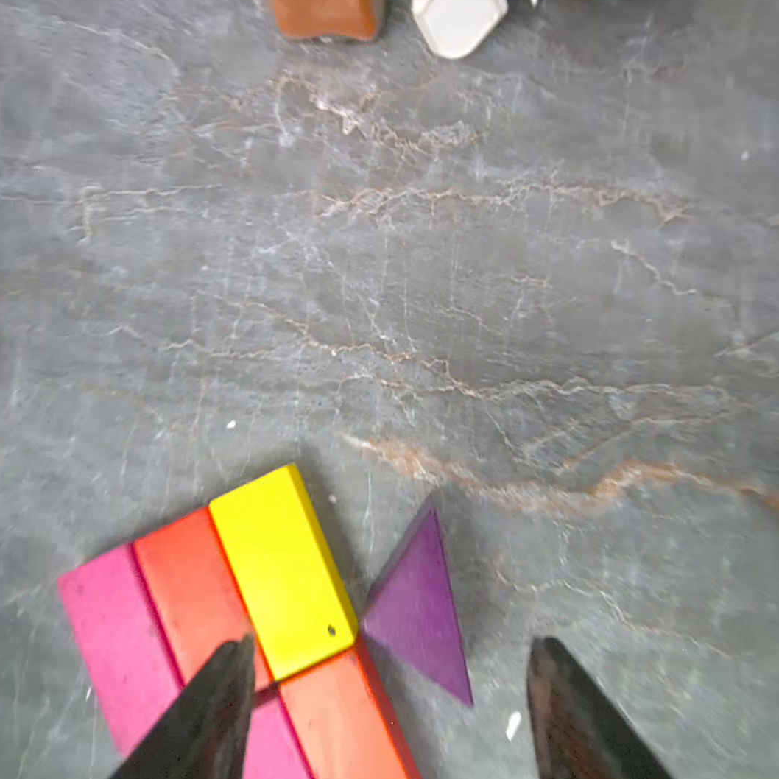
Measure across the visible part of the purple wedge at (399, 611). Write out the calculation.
Physical size ≈ 3.0 cm
Opposite edges: (360, 619), (454, 601)
Size in pixels = √((454 - 360)² + (619 - 601)²) = 96 px
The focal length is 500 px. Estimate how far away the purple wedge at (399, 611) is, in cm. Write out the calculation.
Depth = focal length × physical size / size in pixels = 500 × 3.0 / 96 = 15.6 cm
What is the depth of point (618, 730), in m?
0.069
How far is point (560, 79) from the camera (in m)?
0.192
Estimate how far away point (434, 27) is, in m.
0.177
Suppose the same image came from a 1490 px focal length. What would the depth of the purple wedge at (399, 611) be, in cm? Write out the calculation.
Depth = focal length × physical size / size in pixels = 1490 × 3.0 / 96 = 46.6 cm
